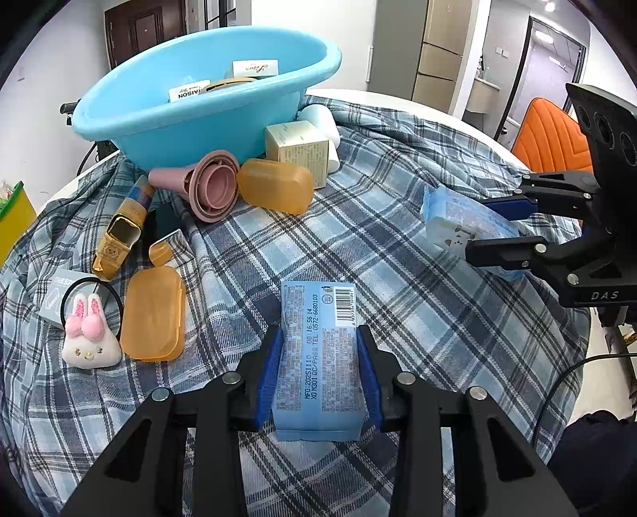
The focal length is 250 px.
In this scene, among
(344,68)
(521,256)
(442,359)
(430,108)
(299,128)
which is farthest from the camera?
(344,68)

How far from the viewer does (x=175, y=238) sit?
147 mm

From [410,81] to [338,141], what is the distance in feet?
5.365

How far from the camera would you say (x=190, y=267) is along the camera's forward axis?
0.159 m

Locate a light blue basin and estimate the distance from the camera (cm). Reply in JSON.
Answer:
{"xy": [167, 115], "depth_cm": 10.9}

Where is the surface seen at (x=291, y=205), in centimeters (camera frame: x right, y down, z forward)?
(-2.1, -5.0, 18.5)

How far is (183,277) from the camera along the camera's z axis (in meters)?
0.154

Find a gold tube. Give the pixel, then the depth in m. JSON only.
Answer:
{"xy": [120, 235], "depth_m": 0.116}

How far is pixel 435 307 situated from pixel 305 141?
156 millimetres

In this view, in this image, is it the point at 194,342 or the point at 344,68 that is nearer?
the point at 194,342

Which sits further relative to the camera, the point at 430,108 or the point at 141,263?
the point at 430,108

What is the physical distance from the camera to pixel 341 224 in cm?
19.0

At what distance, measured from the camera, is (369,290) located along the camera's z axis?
0.157m

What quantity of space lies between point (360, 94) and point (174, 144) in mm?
493

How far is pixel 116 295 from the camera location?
0.423 feet

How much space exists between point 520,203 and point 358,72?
196.6cm

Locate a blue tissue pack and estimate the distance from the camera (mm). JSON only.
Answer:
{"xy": [319, 358], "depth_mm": 106}

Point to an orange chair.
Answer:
[550,135]

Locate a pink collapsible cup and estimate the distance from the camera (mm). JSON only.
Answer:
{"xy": [207, 187], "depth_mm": 163}

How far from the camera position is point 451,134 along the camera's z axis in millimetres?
316

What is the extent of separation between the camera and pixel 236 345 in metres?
0.126

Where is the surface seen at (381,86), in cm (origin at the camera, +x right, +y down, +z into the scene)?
(48.3, -140.2, 145.6)

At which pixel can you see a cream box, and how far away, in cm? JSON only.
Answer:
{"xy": [299, 147], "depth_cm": 17.4}
